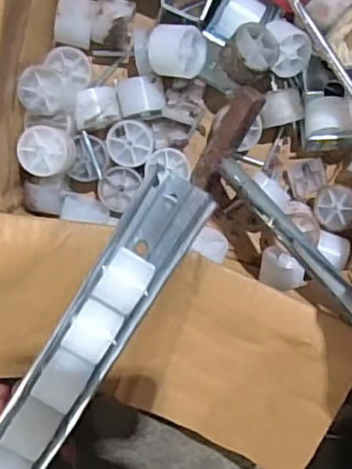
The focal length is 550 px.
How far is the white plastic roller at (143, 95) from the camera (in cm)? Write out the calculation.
Edge pixels: (117, 97), (165, 97)
Actual size ≈ 3.7 cm
Apparent size = 165 - 117 = 48 px
Distance from the camera = focal length * actual size / apparent size = 550 * 3.7 / 48 = 42.4 cm
